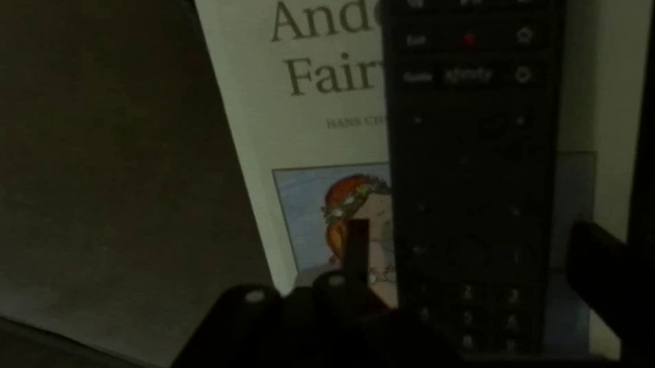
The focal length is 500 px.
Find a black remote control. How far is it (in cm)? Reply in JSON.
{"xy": [472, 157], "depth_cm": 12.8}
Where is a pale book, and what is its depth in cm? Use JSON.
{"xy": [249, 54], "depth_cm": 15.5}
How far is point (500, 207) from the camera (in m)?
0.132
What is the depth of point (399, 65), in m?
0.121
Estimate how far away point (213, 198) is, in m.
0.212
